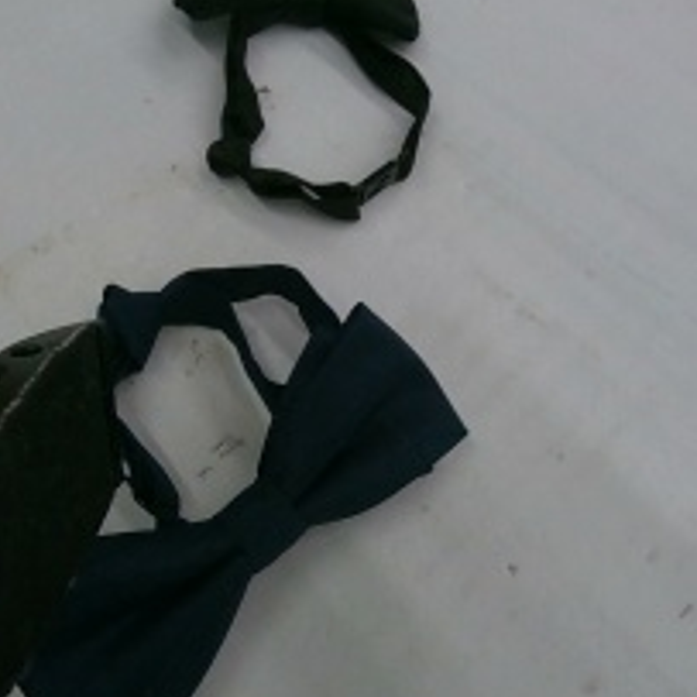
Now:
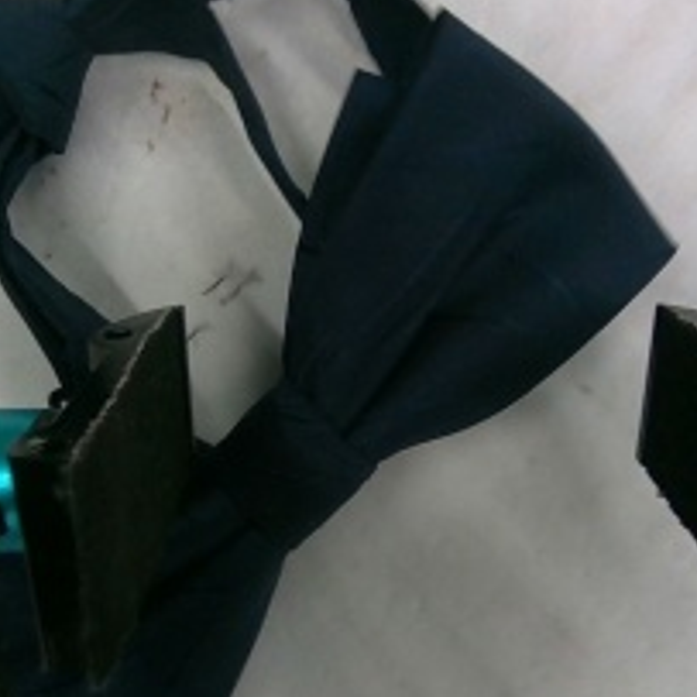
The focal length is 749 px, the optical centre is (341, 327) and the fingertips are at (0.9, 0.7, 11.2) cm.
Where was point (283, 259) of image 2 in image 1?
[259, 433]
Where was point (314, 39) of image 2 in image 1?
[278, 327]
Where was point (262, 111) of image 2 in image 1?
[252, 355]
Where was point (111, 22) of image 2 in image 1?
[178, 307]
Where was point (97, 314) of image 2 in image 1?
[151, 456]
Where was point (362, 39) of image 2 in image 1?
[305, 326]
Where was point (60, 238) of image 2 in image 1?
[133, 416]
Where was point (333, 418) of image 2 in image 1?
[289, 493]
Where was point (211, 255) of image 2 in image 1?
[217, 430]
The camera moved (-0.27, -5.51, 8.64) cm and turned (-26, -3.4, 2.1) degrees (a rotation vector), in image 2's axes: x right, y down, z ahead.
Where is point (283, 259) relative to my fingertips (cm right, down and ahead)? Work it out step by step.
Same point in image 1: (259, 433)
Lens distortion: small
Without the rotation = (259, 433) rotated by (26, 3.4, -2.1) degrees = (300, 87)
Parallax in y = 87 - 259 = -172 px
Pixels from centre = 87 - 327 = -240 px
Depth = (focal length * move down - pixels from centre * move ahead) / parallax = (749 * (-5.51) - (-240) * 8.64) / (-172) = (-4126.99 - (-2073.6)) / (-172) = -2053.39 / (-172) = 11.9 cm
Right of the camera = (x - centre x) * depth / focal length = (283 - 341) * 11.9 / 749 = -0.9 cm
Down from the camera = (y - centre y) * depth / focal length = (259 - 327) * 11.9 / 749 = -1.1 cm
From the fingertips = (right, down, depth) - fingertips = (-0.9, -1.1, 11.9) - (0.9, 0.7, 11.2) = (-1.8, -1.8, 0.7) cm
Is that point where the fingertips would close? maybe
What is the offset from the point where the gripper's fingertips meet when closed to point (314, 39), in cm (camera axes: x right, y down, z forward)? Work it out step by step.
Same point in image 1: (278, 327)
Lens distortion: small
Without the rotation = (278, 327) rotated by (26, 3.4, -2.1) degrees = (312, -36)
Parallax in y = -36 - 39 = -75 px
Pixels from centre = -36 - 327 = -363 px
Depth = (focal length * move down - pixels from centre * move ahead) / parallax = (749 * (-5.51) - (-363) * 8.64) / (-75) = (-4126.99 - (-3136.32)) / (-75) = -990.67 / (-75) = 13.2 cm
Right of the camera = (x - centre x) * depth / focal length = (314 - 341) * 13.2 / 749 = -0.5 cm
Down from the camera = (y - centre y) * depth / focal length = (39 - 327) * 13.2 / 749 = -5.1 cm
From the fingertips = (right, down, depth) - fingertips = (-0.5, -5.1, 13.2) - (0.9, 0.7, 11.2) = (-1.4, -5.8, 2.0) cm
Is that point where the fingertips would close? no
